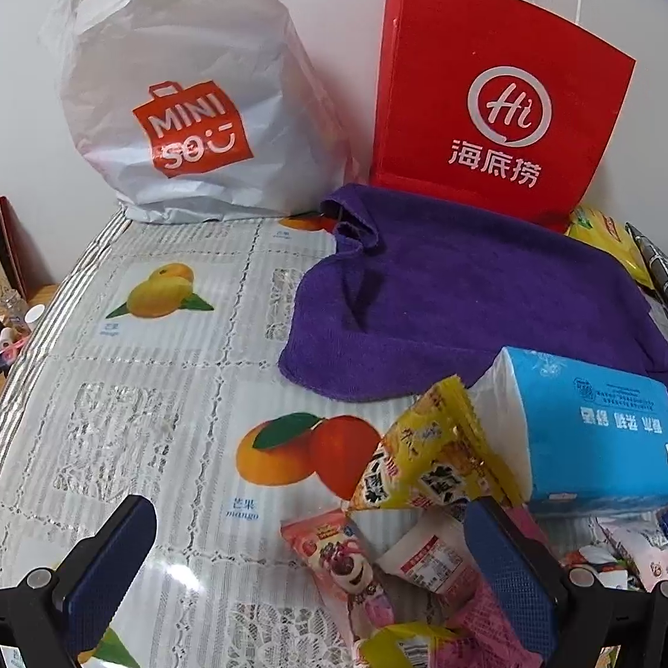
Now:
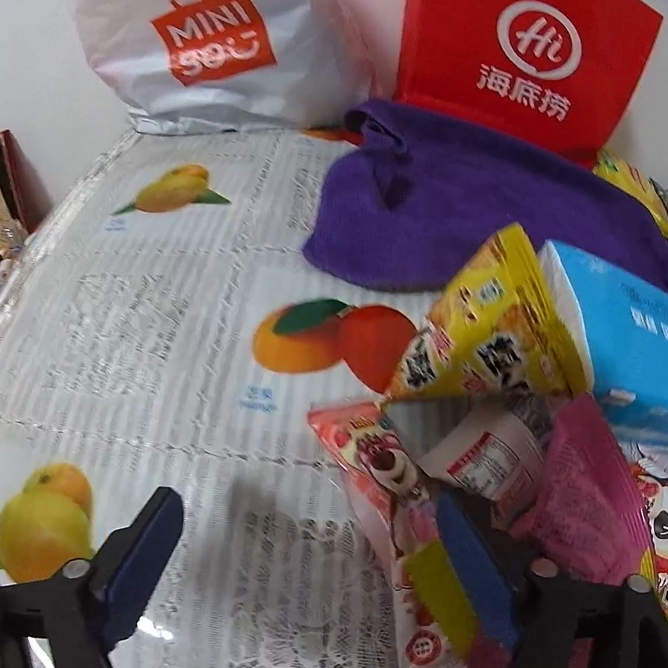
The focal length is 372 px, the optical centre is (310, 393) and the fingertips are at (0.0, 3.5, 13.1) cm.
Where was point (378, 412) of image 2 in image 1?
[343, 518]
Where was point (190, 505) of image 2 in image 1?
[189, 596]
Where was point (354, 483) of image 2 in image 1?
[320, 582]
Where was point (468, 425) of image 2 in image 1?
[420, 529]
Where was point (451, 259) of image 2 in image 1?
[412, 370]
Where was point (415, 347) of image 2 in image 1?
[372, 468]
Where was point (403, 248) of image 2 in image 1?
[367, 366]
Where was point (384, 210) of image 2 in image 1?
[350, 327]
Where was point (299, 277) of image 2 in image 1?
[276, 391]
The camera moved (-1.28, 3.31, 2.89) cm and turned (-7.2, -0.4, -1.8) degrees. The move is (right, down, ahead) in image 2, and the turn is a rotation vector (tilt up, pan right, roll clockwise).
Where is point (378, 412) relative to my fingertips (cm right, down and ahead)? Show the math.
In image 1: (343, 518)
Lens distortion: too large to triangulate
Depth ≈ 15.8 cm
Right of the camera = (x − centre x) × depth / focal length = (378 − 310) × 15.8 / 372 = 2.9 cm
Down from the camera = (y − centre y) × depth / focal length = (412 − 393) × 15.8 / 372 = 0.8 cm
From the fingertips = (right, down, depth) − fingertips = (2.9, 0.8, 15.8) − (0.0, 3.5, 13.1) = (2.9, -2.7, 2.7) cm
Between the fingers? no
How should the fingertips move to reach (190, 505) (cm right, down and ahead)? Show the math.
In image 1: (189, 596)
Lens distortion: too large to triangulate
Depth ≈ 14.0 cm
Right of the camera ≈ -4.9 cm
Down from the camera ≈ 4.5 cm
From the fingertips = (right, down, depth) − fingertips = (-4.9, 4.5, 14.0) − (0.0, 3.5, 13.1) = (-4.9, 1.0, 0.9) cm
Between the fingers? maybe
